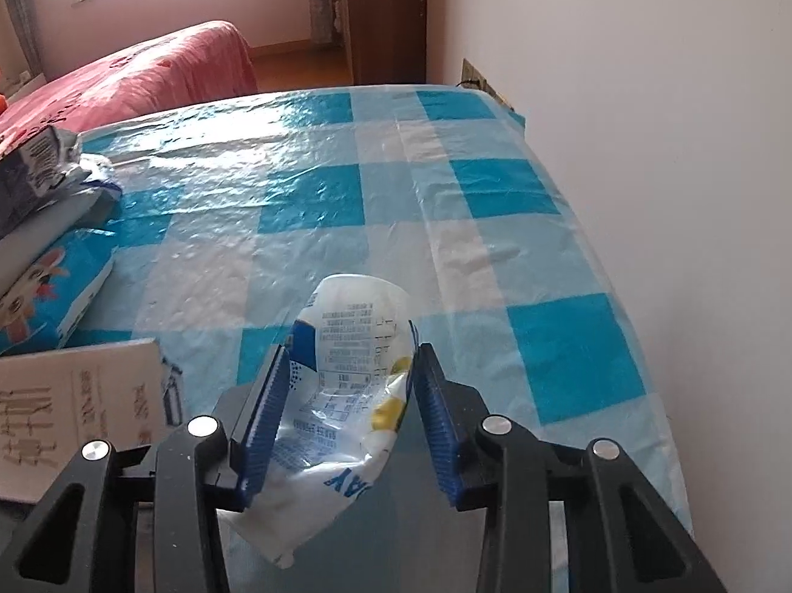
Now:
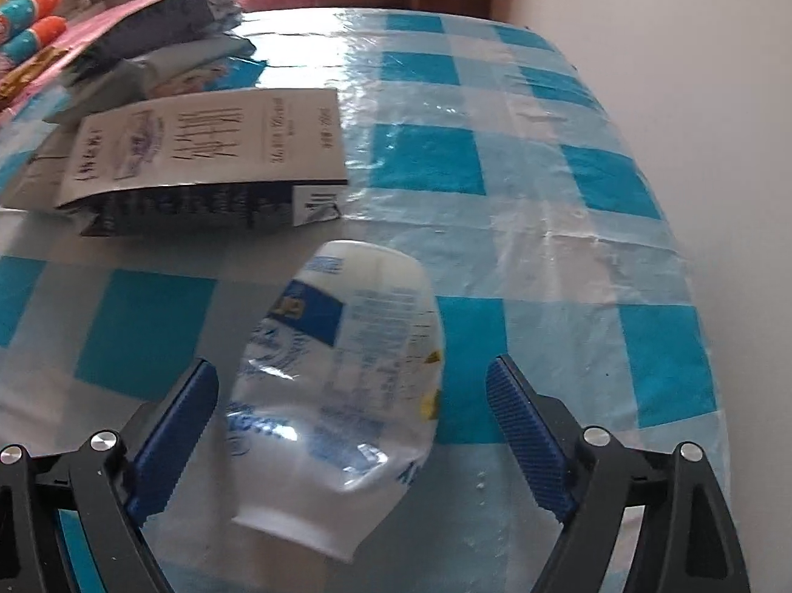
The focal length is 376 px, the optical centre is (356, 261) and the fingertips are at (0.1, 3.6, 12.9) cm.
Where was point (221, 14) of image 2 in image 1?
[42, 189]
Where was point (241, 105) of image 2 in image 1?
[50, 384]
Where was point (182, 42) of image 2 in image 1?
[15, 229]
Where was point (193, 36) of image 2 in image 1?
[24, 218]
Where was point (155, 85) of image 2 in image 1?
out of view
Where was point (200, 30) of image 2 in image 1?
[27, 211]
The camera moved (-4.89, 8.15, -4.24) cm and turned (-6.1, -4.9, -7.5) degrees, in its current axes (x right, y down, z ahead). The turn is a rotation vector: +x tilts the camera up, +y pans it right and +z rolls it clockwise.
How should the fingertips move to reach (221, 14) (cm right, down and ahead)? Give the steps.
In image 1: (42, 189)
Lens distortion: too large to triangulate
Depth by eye ≈ 17.8 cm
Right of the camera ≈ -8.1 cm
Down from the camera ≈ -14.9 cm
From the fingertips = (right, down, depth) - fingertips = (-8.1, -14.9, 17.8) - (0.1, 3.6, 12.9) = (-8.2, -18.5, 4.9) cm
If I closed now, would that point be between the fingertips? no
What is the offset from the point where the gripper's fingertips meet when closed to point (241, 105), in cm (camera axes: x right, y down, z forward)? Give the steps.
In image 1: (50, 384)
Lens distortion: too large to triangulate
Depth by eye ≈ 13.8 cm
Right of the camera ≈ -4.7 cm
Down from the camera ≈ -6.4 cm
From the fingertips = (right, down, depth) - fingertips = (-4.7, -6.4, 13.8) - (0.1, 3.6, 12.9) = (-4.8, -10.0, 0.9) cm
If I closed now, would that point be between the fingertips? no
